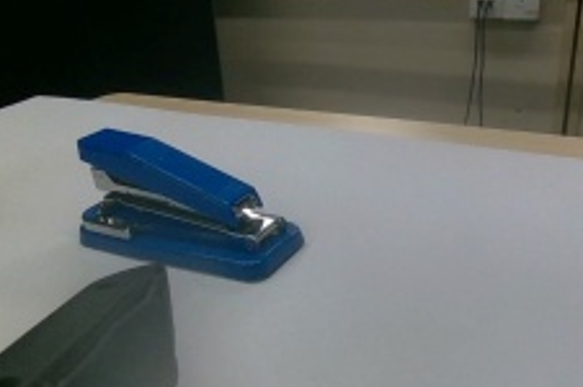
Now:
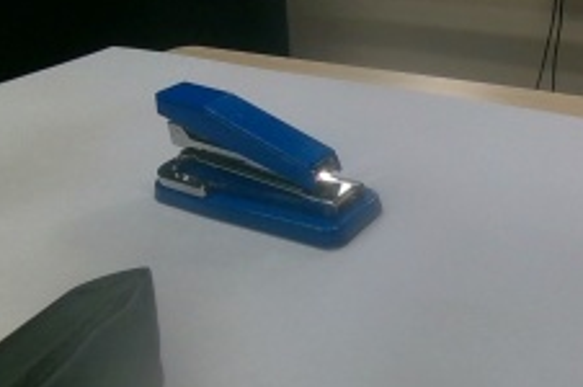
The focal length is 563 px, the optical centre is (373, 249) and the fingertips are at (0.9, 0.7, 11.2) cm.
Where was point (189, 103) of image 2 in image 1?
[112, 148]
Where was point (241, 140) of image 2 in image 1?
[164, 182]
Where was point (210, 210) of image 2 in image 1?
[135, 251]
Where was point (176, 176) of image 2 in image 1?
[101, 220]
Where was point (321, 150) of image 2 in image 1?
[241, 188]
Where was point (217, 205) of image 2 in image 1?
[143, 246]
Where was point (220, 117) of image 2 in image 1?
[143, 161]
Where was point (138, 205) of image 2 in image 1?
[62, 249]
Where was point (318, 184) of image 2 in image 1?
[240, 220]
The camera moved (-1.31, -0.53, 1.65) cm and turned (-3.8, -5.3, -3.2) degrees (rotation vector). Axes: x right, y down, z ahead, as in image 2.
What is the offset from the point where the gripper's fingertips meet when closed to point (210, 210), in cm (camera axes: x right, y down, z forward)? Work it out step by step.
Match in image 1: (135, 251)
Lens distortion: small
Without the rotation = (135, 251) rotated by (3.8, 5.3, 3.2) degrees = (195, 203)
Disparity in x = 195 − 210 = -15 px
Pixels from centre = 195 − 373 = -178 px
Depth = (focal length × move right − pixels from centre × move ahead) ÷ disparity = (563 × (-1.31) − (-178) × 1.65) ÷ (-15) = (-737.53 − (-293.7)) ÷ (-15) = -443.83 ÷ (-15) = 29.6 cm
Right of the camera = (x − centre x) × depth ÷ focal length = (210 − 373) × 29.6 ÷ 563 = -8.6 cm
Down from the camera = (y − centre y) × depth ÷ focal length = (210 − 249) × 29.6 ÷ 563 = -2.1 cm
From the fingertips = (right, down, depth) − fingertips = (-8.6, -2.1, 29.6) − (0.9, 0.7, 11.2) = (-9.5, -2.8, 18.4) cm
If I closed now, would that point be between the fingertips? no
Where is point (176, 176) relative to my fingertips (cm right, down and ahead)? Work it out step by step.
Match in image 1: (101, 220)
Lens distortion: small
Without the rotation = (101, 220) rotated by (3.8, 5.3, 3.2) degrees = (164, 171)
Disparity in x = 164 − 176 = -12 px
Pixels from centre = 164 − 373 = -209 px
Depth = (focal length × move right − pixels from centre × move ahead) ÷ disparity = (563 × (-1.31) − (-209) × 1.65) ÷ (-12) = (-737.53 − (-344.85)) ÷ (-12) = -392.68 ÷ (-12) = 32.7 cm
Right of the camera = (x − centre x) × depth ÷ focal length = (176 − 373) × 32.7 ÷ 563 = -11.4 cm
Down from the camera = (y − centre y) × depth ÷ focal length = (176 − 249) × 32.7 ÷ 563 = -4.2 cm
From the fingertips = (right, down, depth) − fingertips = (-11.4, -4.2, 32.7) − (0.9, 0.7, 11.2) = (-12.3, -4.9, 21.5) cm
If I closed now, would that point be between the fingertips? no
